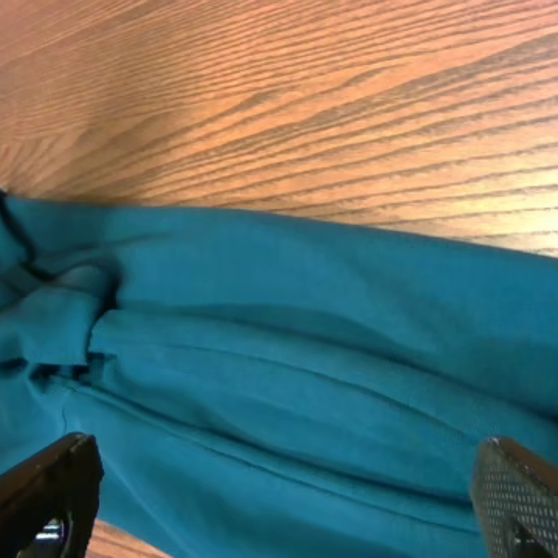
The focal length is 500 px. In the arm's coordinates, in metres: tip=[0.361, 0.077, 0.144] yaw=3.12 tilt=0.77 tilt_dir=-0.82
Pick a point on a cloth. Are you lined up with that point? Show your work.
Cloth: pixel (287, 358)
Where the gripper would land if lowered vertically: (472, 386)
Offset right in the picture ≈ -0.091 m
Offset up in the picture ≈ 0.009 m
Picture right, in the arm's axes = (cos(yaw), sin(yaw)) = (cos(3.12), sin(3.12)) = (-1.000, 0.022)
Picture up, in the arm's axes = (-sin(yaw), cos(yaw)) = (-0.022, -1.000)
Move = offset right × picture right + offset up × picture up = -0.091 × (-1.000, 0.022) + 0.009 × (-0.022, -1.000) = (0.091, -0.011) m
New position = tip + move = (0.361, 0.077) + (0.091, -0.011) = (0.452, 0.066) m
Distance to move = √(0.091² + (-0.011)²) = 0.092 m
Lined up (within 0.02 m)? 0.092 ≥ 0.02, so no
